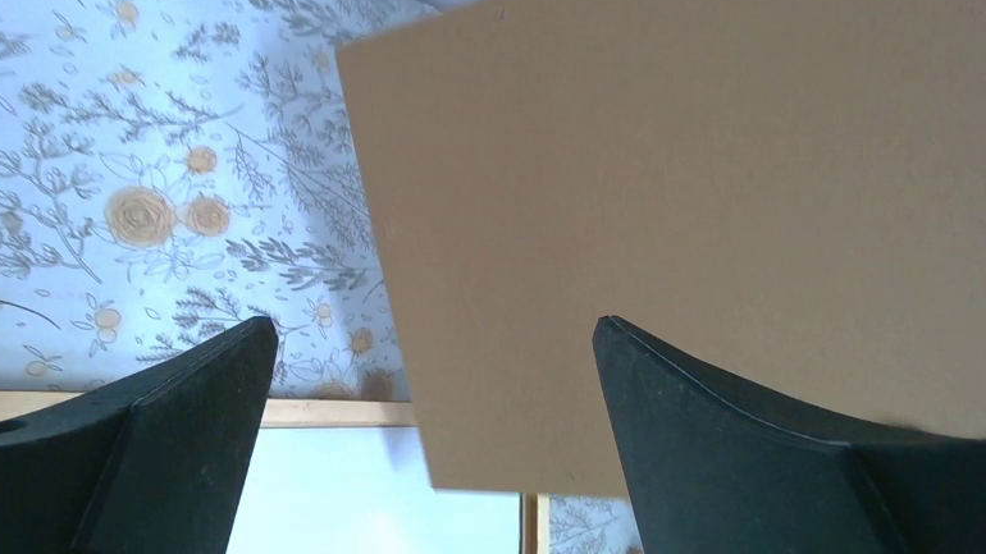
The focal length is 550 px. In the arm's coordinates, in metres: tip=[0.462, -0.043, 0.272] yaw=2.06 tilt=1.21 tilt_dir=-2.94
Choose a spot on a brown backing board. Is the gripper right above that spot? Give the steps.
Brown backing board: at (671, 147)
Spot straight below the gripper: (199, 359)
Offset right in the image ≈ 0.152 m
Offset up in the image ≈ 0.098 m
Image right, in the arm's axes = (cos(yaw), sin(yaw)) = (cos(2.06), sin(2.06)) = (-0.470, 0.883)
Image up, in the arm's axes = (-sin(yaw), cos(yaw)) = (-0.883, -0.470)
Move = offset right × image right + offset up × image up = 0.152 × (-0.470, 0.883) + 0.098 × (-0.883, -0.470) = (-0.158, 0.088) m
New position = tip + move = (0.462, -0.043) + (-0.158, 0.088) = (0.304, 0.045) m
Length of the move = √((-0.158)² + 0.088²) = 0.181 m
Lined up (within 0.02 m)? 0.181 ≥ 0.02, so no
